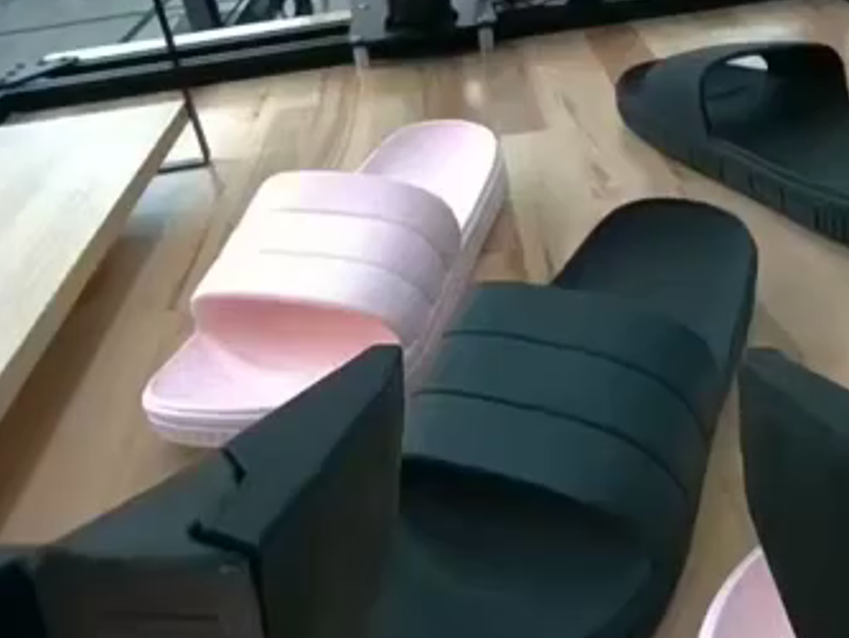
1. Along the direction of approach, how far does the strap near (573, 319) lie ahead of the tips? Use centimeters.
13.9 cm
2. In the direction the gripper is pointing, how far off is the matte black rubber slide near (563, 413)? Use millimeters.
110 mm
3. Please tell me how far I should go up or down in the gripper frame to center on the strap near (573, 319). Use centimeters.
5.4 cm down
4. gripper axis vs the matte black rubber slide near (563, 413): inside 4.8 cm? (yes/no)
no
